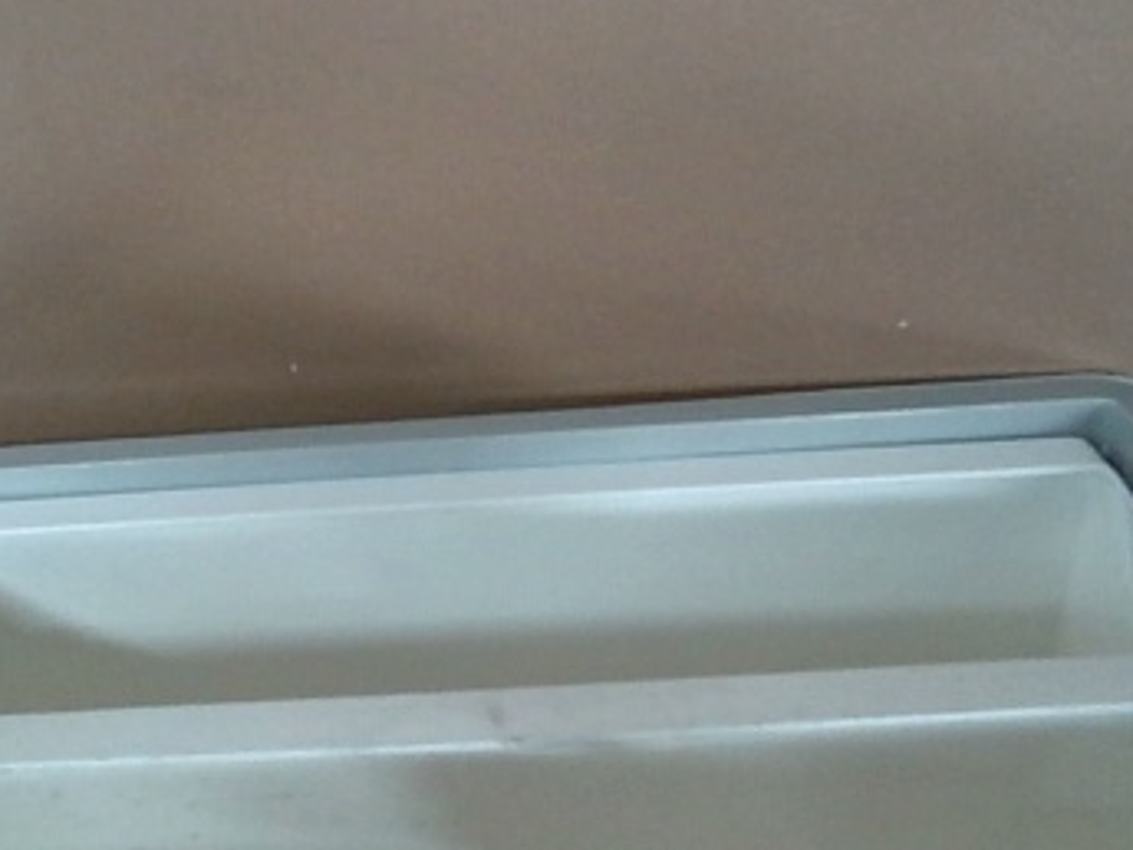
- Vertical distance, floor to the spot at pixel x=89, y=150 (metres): 0.000
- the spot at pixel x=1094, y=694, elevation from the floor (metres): 0.090
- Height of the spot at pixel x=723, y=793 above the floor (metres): 0.097
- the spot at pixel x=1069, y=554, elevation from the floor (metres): 0.027
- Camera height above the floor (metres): 0.238
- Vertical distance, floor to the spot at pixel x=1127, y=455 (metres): 0.023
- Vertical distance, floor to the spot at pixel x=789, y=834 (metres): 0.098
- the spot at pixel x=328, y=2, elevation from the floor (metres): 0.000
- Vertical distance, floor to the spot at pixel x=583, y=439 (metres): 0.016
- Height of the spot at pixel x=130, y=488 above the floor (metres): 0.020
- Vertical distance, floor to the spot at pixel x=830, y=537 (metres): 0.025
